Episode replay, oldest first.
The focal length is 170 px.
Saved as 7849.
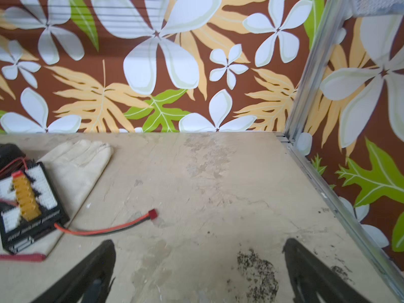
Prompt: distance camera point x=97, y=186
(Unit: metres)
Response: 0.315 m.

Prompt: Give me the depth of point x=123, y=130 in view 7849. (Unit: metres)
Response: 0.506 m.

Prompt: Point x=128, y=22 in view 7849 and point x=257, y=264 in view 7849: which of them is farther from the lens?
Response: Point x=128, y=22 in view 7849.

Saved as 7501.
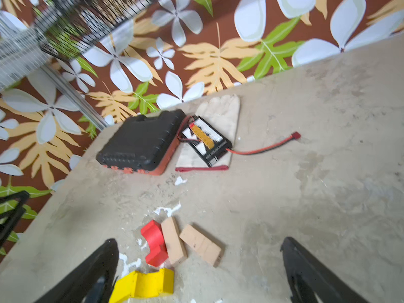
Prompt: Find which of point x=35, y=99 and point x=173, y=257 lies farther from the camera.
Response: Point x=35, y=99.

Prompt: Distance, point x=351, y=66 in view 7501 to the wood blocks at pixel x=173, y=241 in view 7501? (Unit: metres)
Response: 0.509 m.

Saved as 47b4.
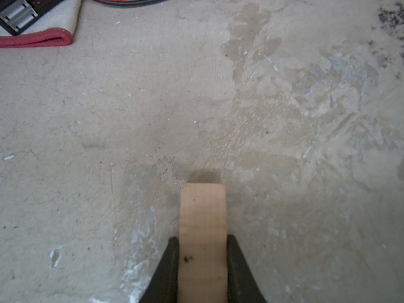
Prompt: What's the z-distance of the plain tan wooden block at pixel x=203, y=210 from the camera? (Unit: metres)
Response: 0.093 m.

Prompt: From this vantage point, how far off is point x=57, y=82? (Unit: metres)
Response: 0.126 m.

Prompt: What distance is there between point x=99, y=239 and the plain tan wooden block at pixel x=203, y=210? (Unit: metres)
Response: 0.065 m.

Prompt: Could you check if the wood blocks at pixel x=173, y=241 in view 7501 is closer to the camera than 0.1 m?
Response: No.

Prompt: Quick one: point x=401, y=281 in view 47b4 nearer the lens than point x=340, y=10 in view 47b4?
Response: Yes.

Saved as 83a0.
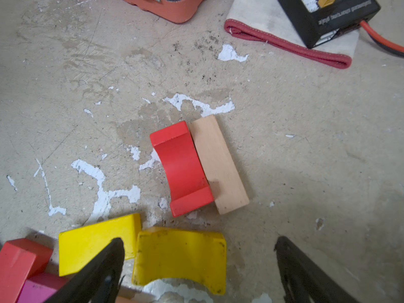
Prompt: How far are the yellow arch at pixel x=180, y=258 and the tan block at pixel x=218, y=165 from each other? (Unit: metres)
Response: 0.069 m.

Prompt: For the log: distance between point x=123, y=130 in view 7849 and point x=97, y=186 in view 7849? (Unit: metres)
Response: 0.229 m.

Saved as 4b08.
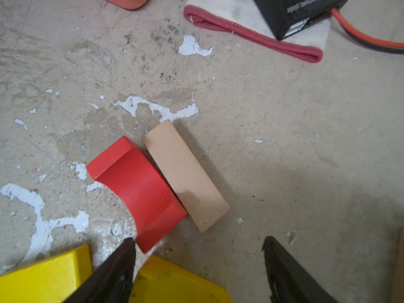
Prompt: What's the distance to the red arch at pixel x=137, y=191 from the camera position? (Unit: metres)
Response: 0.116 m.

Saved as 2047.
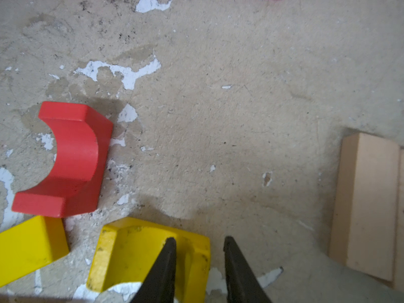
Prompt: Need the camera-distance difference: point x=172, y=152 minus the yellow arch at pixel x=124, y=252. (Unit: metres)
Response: 0.033 m.

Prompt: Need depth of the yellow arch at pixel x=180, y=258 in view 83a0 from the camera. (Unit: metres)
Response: 0.121 m.

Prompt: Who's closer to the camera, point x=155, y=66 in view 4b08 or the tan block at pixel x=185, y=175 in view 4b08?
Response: The tan block at pixel x=185, y=175 in view 4b08.

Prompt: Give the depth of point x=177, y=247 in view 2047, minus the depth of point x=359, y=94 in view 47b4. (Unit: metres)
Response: -0.031 m.

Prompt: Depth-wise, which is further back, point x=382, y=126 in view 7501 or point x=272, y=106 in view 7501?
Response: Point x=272, y=106 in view 7501.

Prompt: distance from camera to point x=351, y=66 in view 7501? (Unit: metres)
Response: 0.387 m.

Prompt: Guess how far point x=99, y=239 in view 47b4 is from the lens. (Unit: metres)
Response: 0.100 m.

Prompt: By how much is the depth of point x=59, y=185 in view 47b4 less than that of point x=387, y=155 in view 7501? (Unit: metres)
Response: 0.140 m.

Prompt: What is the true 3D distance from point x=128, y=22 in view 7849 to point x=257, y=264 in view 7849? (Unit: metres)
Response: 0.485 m.

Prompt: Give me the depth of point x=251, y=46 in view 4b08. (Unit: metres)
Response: 0.160 m.

